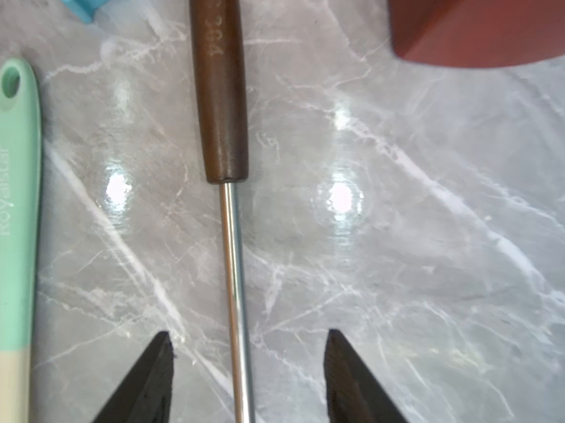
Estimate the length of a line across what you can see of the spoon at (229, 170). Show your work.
True span: about 1.8 cm
Edge pixels: (205, 173), (248, 169)
Span in the image = sqrt((248 - 205)^2 + (173 - 169)^2) = 43 px
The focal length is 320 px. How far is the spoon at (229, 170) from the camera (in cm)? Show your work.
Distance from the camera = focal length * true span / span in the image = 320 * 1.8 / 43 = 13.4 cm
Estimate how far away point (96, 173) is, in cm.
14.2
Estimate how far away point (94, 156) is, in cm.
14.3
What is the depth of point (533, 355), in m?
0.137
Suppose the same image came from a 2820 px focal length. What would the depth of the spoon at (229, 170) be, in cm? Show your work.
Distance from the camera = focal length * true span / span in the image = 2820 * 1.8 / 43 = 118.0 cm
